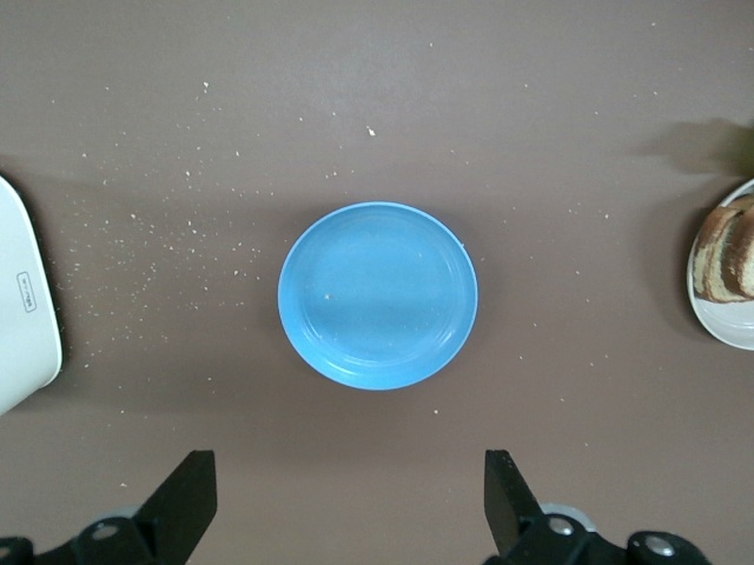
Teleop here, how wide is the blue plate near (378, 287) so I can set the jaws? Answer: I'd put it at 197 mm.
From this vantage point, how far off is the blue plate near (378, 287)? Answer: About 468 mm from the camera.
